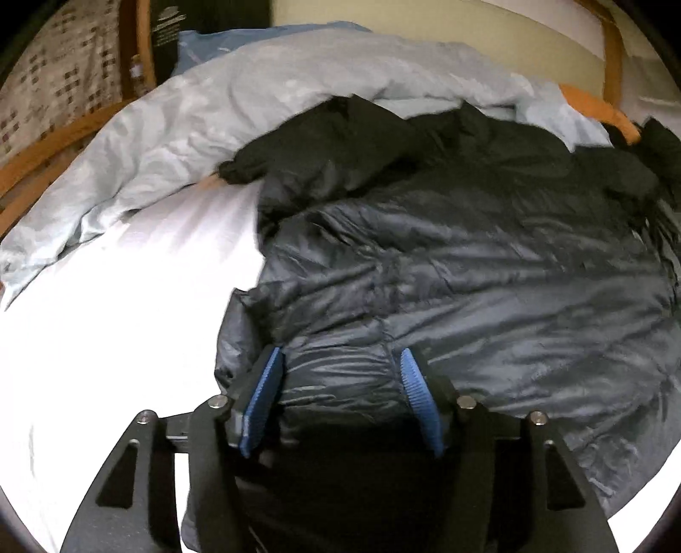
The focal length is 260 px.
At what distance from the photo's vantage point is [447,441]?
61 mm

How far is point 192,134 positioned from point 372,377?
0.461 m

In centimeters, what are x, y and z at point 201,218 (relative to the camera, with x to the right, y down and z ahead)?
(-15.1, -7.3, 25.6)

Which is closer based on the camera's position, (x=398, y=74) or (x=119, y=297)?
(x=119, y=297)

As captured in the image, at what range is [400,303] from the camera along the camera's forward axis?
0.138 metres

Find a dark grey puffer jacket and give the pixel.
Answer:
(489, 272)

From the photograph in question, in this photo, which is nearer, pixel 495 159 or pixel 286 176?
pixel 286 176

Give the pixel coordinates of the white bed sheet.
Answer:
[106, 340]

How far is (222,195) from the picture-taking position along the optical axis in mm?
299

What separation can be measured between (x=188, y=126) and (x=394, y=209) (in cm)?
41.9

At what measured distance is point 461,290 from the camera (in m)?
0.139

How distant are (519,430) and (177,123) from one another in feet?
1.931

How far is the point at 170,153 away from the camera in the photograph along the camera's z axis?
331 millimetres

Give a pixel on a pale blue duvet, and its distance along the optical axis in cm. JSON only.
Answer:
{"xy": [263, 98], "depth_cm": 36.9}

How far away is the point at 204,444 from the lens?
0.056 m

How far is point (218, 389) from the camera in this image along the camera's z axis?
0.122 metres

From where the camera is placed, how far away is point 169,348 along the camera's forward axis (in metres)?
0.139

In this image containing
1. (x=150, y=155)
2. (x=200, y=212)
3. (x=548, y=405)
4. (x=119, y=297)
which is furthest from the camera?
(x=150, y=155)

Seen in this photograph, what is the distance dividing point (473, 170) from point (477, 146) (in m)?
0.076

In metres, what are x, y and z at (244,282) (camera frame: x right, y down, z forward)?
(-0.068, -0.001, 0.181)
